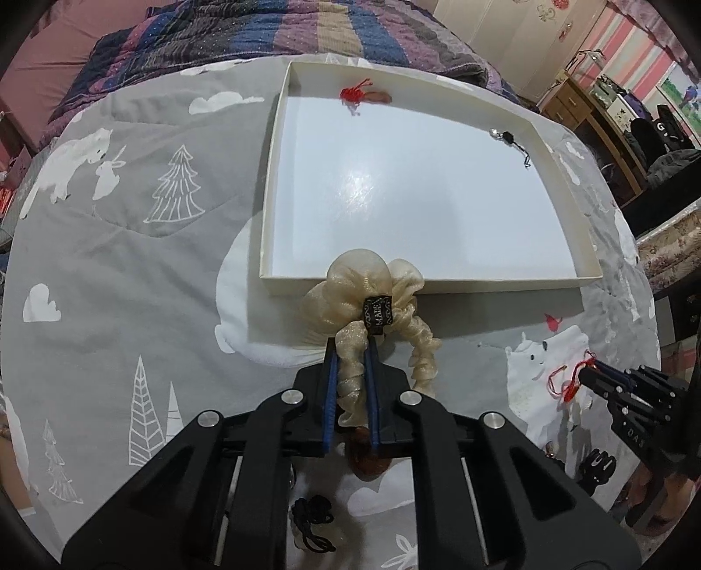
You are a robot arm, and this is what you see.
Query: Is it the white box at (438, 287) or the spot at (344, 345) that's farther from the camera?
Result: The white box at (438, 287).
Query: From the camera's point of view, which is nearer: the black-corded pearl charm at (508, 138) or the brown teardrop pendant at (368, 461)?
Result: The brown teardrop pendant.
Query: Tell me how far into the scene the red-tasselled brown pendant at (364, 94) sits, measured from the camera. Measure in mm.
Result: 242 mm.
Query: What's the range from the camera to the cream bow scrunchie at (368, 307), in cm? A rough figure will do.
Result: 12 cm.
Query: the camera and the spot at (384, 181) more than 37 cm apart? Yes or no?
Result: No.
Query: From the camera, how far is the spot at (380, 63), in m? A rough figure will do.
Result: 0.72 m.
